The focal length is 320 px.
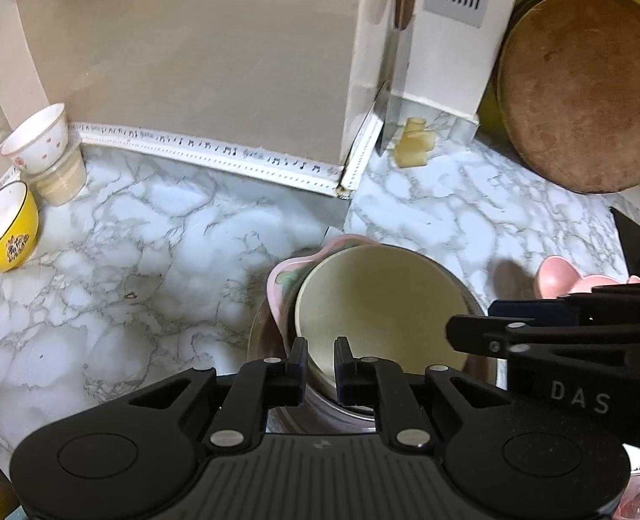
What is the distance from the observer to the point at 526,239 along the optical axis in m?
0.356

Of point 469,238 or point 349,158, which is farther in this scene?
point 469,238

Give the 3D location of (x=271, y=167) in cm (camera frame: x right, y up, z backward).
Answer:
(-4.8, 9.2, -30.6)

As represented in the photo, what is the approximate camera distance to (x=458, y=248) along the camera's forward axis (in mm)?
337

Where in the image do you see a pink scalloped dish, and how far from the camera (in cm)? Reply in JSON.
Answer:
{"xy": [282, 278], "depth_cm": 22.0}

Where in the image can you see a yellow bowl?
(6, 235)

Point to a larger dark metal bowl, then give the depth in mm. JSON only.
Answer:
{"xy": [259, 337], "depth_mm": 213}

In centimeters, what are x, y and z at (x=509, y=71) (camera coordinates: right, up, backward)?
(25.6, 25.8, -31.9)

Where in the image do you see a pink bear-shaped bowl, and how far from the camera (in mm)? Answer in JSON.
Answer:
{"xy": [558, 278], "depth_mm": 269}

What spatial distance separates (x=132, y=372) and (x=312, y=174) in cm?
25.3

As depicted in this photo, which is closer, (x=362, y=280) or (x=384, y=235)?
(x=362, y=280)

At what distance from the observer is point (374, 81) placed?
0.308 metres

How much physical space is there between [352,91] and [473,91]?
27.5 centimetres

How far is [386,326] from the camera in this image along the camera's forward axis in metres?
0.184

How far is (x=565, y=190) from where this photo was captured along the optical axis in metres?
0.431

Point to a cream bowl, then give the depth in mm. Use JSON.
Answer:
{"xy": [379, 307], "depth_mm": 188}

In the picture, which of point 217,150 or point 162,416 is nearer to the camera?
point 162,416

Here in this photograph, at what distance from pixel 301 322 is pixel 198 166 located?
235 mm

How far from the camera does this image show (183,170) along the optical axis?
1.101 ft

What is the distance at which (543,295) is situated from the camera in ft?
0.812

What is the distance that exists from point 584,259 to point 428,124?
317mm

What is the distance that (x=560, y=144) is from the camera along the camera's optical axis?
0.372m
